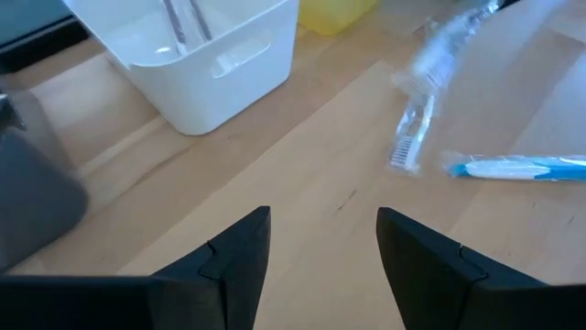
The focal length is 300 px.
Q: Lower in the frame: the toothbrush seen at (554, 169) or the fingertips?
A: The fingertips
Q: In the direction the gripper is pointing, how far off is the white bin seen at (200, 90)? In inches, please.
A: About 4.5 inches
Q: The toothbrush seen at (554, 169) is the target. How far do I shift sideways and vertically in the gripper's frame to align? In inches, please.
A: 7.2 inches to the right and 0.8 inches down
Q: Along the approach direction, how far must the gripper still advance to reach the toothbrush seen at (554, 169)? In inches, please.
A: About 4.4 inches
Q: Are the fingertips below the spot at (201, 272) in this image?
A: No
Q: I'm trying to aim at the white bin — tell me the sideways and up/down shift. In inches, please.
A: 3.0 inches to the left and 1.4 inches up
